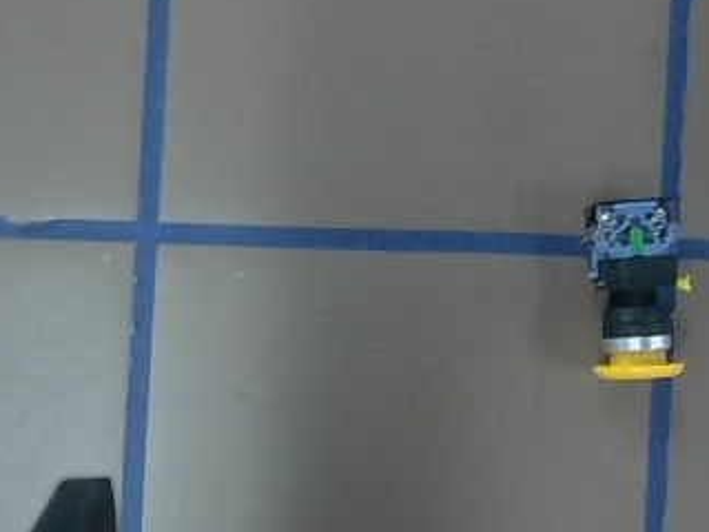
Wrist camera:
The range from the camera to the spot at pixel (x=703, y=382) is 47.6 cm.
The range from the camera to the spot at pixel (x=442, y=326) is 47.1 cm.
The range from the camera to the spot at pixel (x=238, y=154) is 46.6 cm.
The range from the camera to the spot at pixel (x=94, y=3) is 46.3 cm.
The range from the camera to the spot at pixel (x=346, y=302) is 46.9 cm.
